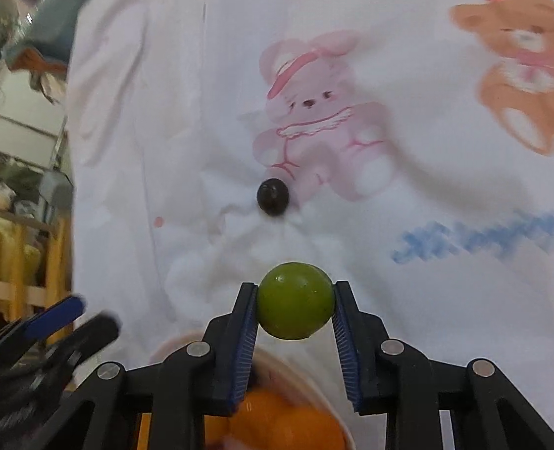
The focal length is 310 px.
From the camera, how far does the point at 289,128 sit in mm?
216

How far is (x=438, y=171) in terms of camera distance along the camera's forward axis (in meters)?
0.152

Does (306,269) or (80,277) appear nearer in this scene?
(306,269)

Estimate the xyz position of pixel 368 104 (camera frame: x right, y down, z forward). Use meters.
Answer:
(0.059, -0.079, 0.183)

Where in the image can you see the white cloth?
[481, 306]

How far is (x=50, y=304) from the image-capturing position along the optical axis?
1.156 meters

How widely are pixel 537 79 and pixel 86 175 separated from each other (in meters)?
0.424

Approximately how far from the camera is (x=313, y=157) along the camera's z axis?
0.666 ft

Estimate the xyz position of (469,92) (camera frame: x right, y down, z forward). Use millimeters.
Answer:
(115, -80, 144)

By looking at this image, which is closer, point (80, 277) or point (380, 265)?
point (380, 265)

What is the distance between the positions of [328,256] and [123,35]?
1.367ft

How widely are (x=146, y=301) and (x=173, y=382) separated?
0.688 ft

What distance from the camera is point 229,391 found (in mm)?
67

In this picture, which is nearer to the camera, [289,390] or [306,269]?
[306,269]

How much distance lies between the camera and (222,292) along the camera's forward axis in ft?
0.731

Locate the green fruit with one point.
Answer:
(295, 299)

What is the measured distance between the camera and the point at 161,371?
0.220 ft

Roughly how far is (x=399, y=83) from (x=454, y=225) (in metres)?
0.097

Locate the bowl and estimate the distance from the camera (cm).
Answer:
(347, 444), 13.3 cm

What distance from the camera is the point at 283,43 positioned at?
231 mm

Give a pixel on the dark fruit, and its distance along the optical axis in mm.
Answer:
[273, 196], 210 mm
